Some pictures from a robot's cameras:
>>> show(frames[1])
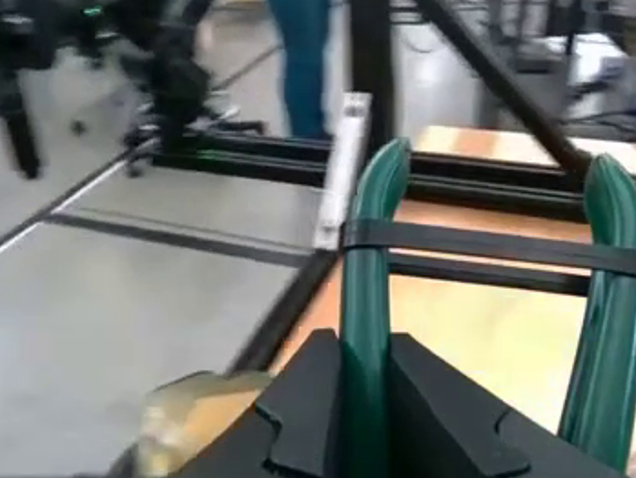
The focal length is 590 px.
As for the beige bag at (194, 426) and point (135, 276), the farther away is point (135, 276).
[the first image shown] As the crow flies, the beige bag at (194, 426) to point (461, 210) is 0.426 m.
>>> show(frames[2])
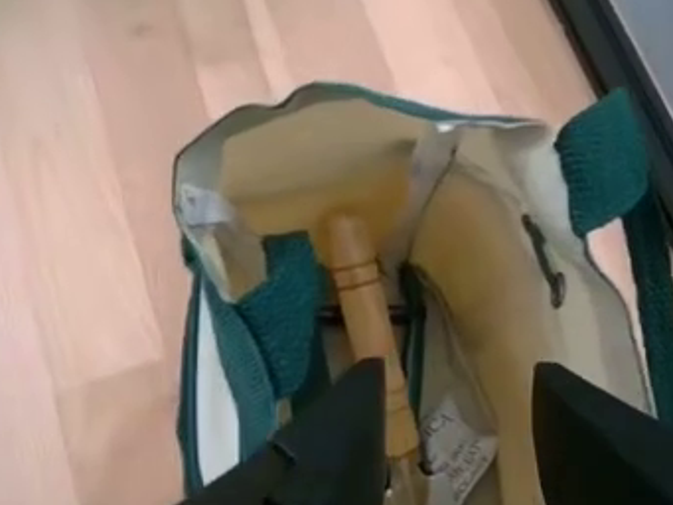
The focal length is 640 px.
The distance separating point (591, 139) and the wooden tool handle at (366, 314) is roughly 0.121 m.
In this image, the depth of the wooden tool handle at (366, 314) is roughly 0.243 m.
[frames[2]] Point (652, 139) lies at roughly 0.304 m from the camera.
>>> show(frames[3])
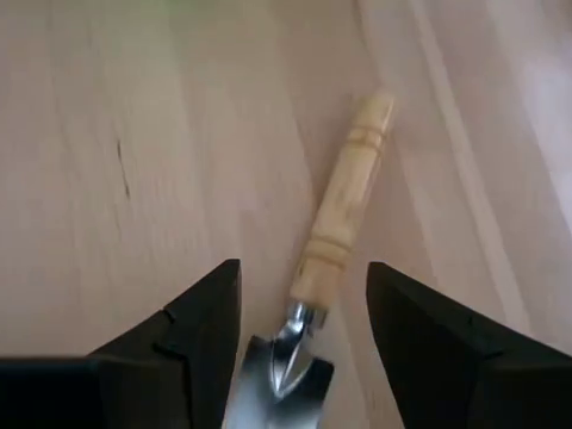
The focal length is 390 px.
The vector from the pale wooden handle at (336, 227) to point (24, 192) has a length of 0.113 m.
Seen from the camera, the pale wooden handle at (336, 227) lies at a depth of 0.153 m.
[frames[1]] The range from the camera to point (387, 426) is 0.090 m.
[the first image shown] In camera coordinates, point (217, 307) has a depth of 1.794 m.
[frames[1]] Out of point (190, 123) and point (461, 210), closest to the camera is point (461, 210).
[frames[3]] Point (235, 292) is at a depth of 0.090 m.
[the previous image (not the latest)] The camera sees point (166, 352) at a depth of 0.282 m.
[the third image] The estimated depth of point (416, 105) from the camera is 0.194 m.
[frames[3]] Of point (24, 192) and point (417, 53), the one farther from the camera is point (417, 53).
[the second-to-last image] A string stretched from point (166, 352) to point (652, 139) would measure 0.249 m.
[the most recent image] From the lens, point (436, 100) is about 0.200 m away.
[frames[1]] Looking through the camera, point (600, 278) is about 0.111 m away.
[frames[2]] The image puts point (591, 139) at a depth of 0.143 m.
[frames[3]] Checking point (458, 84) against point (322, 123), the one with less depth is point (322, 123).
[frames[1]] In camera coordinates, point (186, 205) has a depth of 2.337 m.
